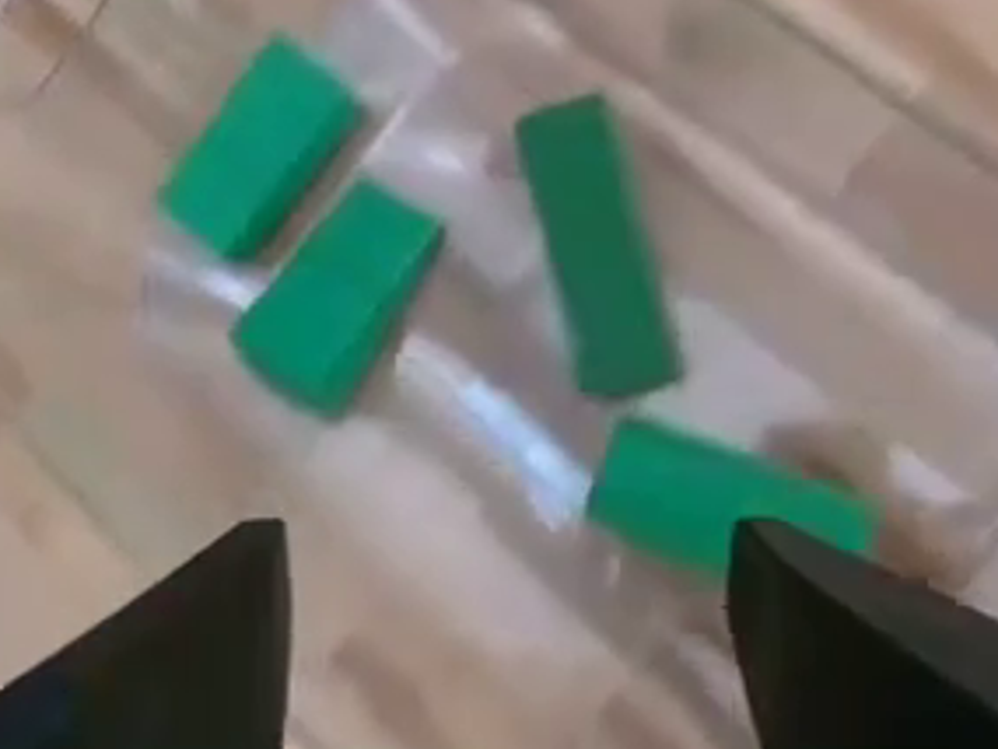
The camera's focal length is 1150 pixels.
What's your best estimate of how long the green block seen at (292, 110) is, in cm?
5.9 centimetres
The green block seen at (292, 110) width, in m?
0.033 metres
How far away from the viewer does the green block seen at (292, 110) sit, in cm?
32.0 centimetres
